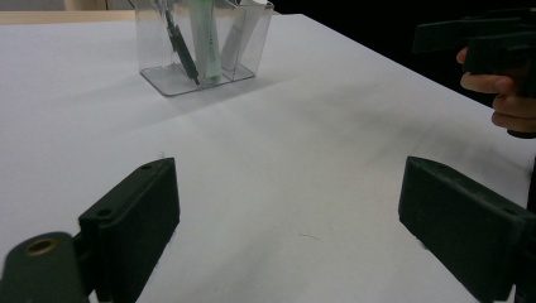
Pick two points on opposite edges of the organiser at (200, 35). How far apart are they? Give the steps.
Real size ≈ 13.2 cm
Edges: (138, 48), (262, 48)
Size in the image = 262 - 138 = 124 px
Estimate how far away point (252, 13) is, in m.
0.28
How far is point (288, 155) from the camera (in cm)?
24.8
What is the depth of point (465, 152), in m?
0.34
